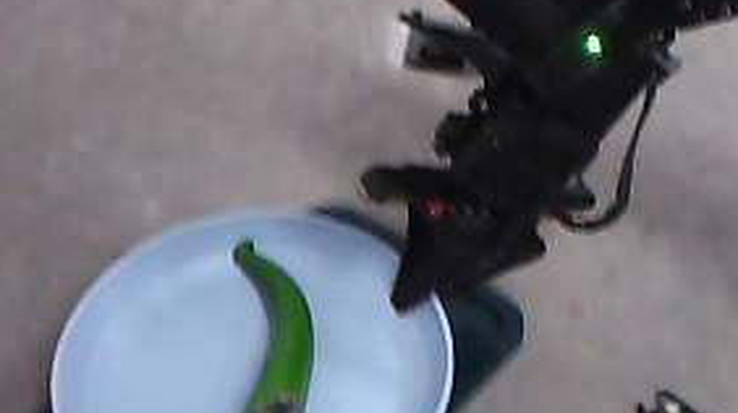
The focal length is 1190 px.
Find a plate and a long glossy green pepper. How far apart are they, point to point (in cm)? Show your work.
Plate: at (160, 348), depth ≈ 65.6 cm
Long glossy green pepper: at (283, 377), depth ≈ 63.8 cm
Offset in the image plane ≈ 7.2 cm
Depth offset = 65.6 - 63.8 = 1.8 cm
Straight-line distance = √(offset in the image plane² + depth offset²) = √(7.2² + 1.8²) = 7.4 cm
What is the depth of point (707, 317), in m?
0.702
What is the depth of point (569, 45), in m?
0.528
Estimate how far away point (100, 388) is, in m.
0.631
